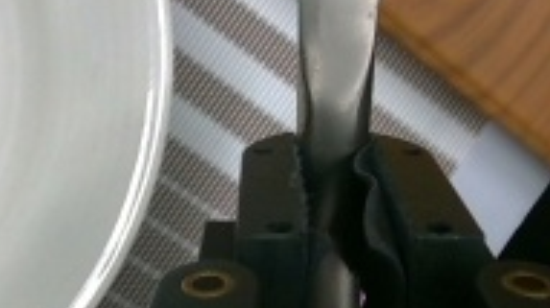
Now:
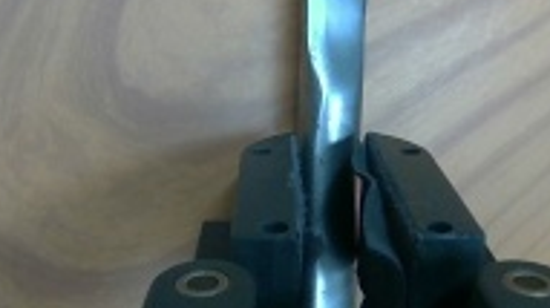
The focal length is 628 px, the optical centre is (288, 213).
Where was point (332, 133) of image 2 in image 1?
moved
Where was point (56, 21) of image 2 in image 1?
out of view
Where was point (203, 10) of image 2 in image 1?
out of view
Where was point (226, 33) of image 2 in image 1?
out of view
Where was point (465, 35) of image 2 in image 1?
out of view
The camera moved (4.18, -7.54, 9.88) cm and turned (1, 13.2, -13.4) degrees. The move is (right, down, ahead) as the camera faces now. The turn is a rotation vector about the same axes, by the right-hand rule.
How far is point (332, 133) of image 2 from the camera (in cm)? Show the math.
In image 1: it moved, so can't triangulate
Depth by eye ≈ 9.8 cm
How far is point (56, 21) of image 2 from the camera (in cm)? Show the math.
In image 1: out of view, so can't triangulate
Depth by eye ≈ 9.4 cm
